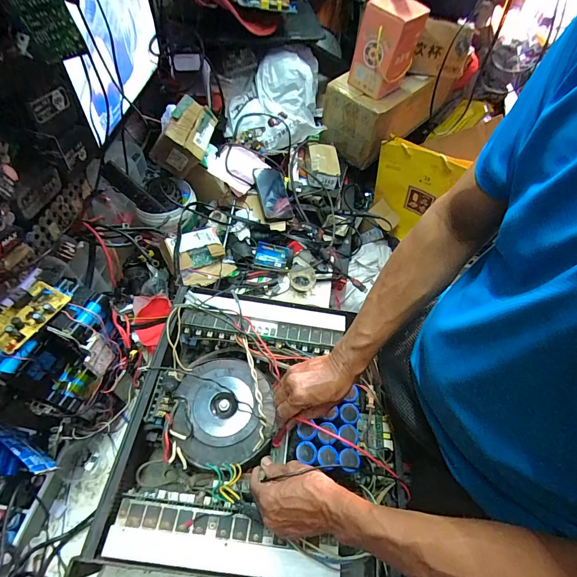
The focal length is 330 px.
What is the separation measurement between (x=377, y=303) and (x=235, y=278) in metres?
0.442

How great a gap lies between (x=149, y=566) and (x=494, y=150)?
2.088 ft

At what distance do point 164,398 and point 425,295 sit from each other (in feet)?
1.448

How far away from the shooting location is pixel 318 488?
427 mm

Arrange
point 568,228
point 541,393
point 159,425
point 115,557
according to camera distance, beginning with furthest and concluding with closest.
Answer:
1. point 159,425
2. point 115,557
3. point 541,393
4. point 568,228

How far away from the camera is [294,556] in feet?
1.489

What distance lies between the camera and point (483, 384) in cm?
31.7

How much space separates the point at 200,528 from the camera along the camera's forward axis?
46.3 cm

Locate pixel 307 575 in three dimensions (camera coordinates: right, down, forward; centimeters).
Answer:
(2.5, 38.3, 44.4)

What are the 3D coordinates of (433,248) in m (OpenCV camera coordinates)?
(0.186, -0.052, 0.428)

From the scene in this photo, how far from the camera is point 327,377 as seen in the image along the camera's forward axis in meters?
0.492

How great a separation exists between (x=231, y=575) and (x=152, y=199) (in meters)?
0.704

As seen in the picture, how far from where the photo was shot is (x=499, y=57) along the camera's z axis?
116.8 centimetres

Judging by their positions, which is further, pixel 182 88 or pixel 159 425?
pixel 182 88

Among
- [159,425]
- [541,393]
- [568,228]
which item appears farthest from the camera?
[159,425]

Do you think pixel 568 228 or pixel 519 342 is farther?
pixel 519 342

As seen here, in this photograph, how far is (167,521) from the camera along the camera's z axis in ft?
1.528

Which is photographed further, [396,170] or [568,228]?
[396,170]

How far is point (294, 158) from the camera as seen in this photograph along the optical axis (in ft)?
2.979

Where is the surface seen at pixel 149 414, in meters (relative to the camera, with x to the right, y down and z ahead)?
(-0.227, 0.205, 0.541)

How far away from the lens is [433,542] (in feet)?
1.098

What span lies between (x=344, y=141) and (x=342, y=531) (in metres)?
0.936

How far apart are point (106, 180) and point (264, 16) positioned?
0.570m
